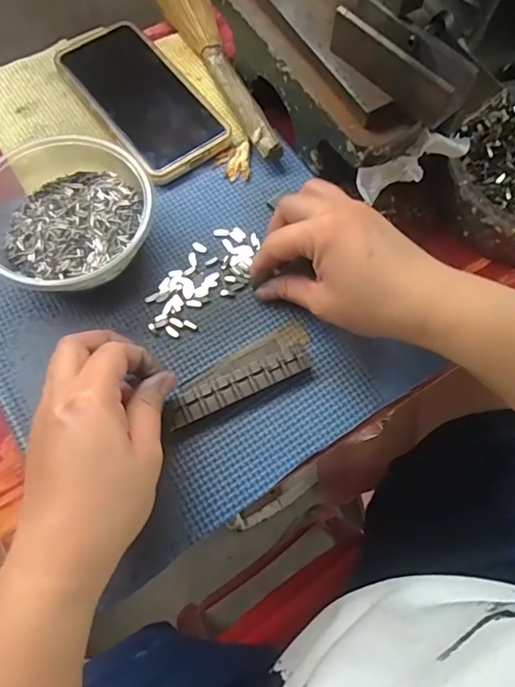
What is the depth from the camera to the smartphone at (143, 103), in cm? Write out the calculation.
Opposite edges: (88, 37), (201, 164)
Real size across the view ≈ 13.7 cm
Size in pixels = √((201 − 88)² + (164 − 37)²) = 170 px
Focal length ≈ 500 px
Distance from the camera = focal length × real size / size in pixels = 500 × 13.7 / 170 = 40.3 cm
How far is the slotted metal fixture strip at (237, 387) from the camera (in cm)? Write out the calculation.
Opposite edges: (163, 419), (307, 354)
Real size across the view ≈ 10.0 cm
Size in pixels = √((307 − 163)² + (419 − 354)²) = 158 px
Distance from the camera = focal length × real size / size in pixels = 500 × 10.0 / 158 = 31.6 cm
